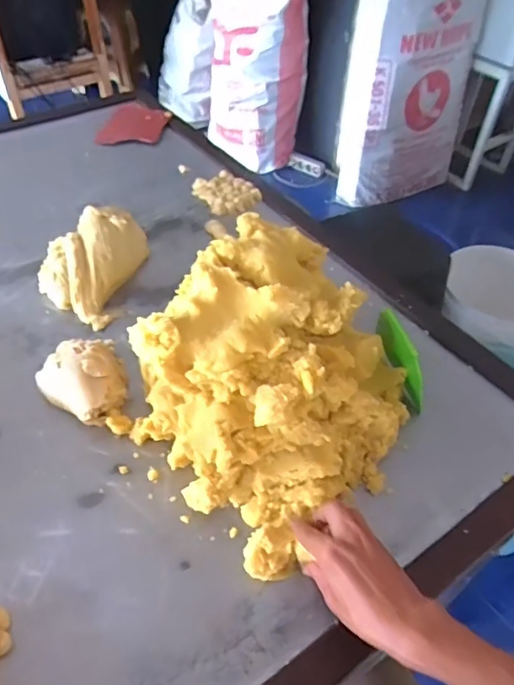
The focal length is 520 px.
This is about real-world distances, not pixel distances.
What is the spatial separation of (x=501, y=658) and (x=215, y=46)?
2.218m

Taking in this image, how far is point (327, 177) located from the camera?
89.66 inches

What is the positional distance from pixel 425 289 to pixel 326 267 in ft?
1.773

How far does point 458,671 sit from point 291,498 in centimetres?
21.5

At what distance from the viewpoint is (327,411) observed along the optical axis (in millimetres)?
552

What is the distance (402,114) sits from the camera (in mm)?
1912

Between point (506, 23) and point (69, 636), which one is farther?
point (506, 23)

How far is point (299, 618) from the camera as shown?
1.611 feet

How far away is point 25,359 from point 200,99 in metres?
2.059

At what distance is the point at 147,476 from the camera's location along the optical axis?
583 millimetres

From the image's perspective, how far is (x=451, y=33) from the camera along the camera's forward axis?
6.304 ft

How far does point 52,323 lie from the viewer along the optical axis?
74.1cm

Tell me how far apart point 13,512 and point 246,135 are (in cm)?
202.1

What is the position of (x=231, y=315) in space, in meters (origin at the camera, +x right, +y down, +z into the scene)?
(-0.027, -0.028, 0.544)

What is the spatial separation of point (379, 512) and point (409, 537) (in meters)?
0.038

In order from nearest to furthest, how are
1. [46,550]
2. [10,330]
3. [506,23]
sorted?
1. [46,550]
2. [10,330]
3. [506,23]

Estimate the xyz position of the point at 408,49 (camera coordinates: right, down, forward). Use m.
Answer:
(0.510, -0.991, 1.754)

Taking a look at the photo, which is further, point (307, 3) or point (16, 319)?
point (307, 3)

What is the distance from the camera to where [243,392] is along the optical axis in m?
0.522

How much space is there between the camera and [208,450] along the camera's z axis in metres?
0.512

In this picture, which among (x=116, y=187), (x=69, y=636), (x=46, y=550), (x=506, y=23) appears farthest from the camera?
(x=506, y=23)

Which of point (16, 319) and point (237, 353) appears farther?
point (16, 319)

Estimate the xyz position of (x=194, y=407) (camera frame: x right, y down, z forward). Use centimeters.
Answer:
(-6.6, 6.9, 54.5)
